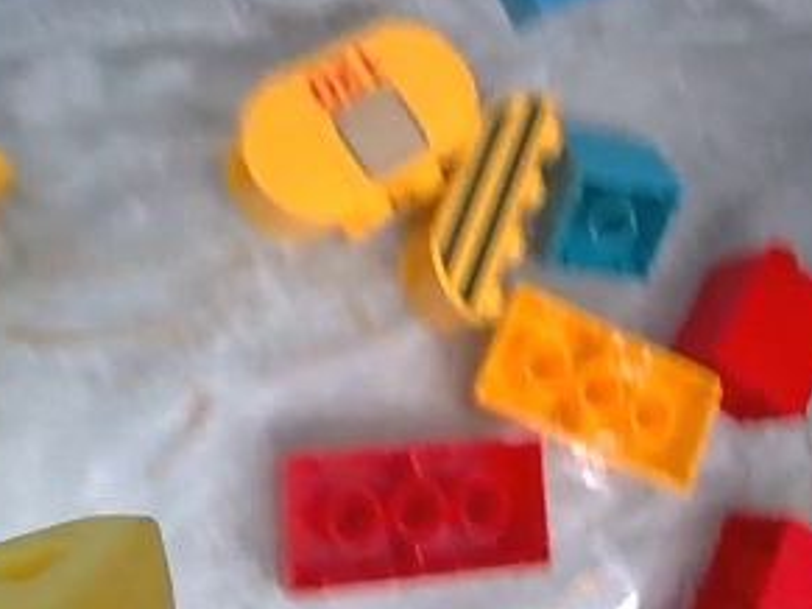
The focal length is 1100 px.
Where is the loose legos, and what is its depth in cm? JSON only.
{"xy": [525, 336], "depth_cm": 28.2}
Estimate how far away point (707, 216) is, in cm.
33.5
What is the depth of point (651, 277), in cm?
32.2
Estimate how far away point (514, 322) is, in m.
0.282
